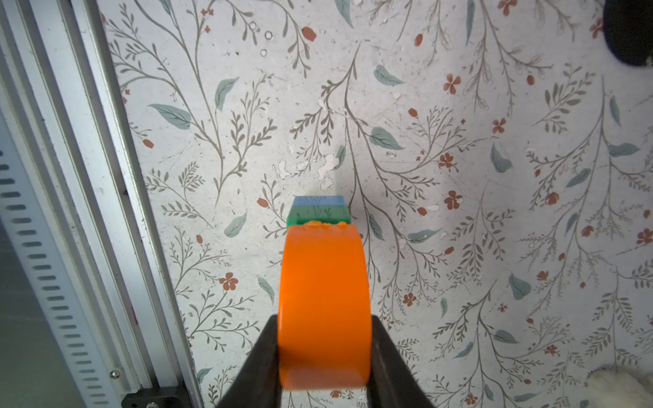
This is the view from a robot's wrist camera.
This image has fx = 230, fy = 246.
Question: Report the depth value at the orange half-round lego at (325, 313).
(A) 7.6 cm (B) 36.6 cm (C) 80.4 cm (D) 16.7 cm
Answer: (A)

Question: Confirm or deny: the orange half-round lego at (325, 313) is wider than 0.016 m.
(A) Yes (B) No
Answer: (A)

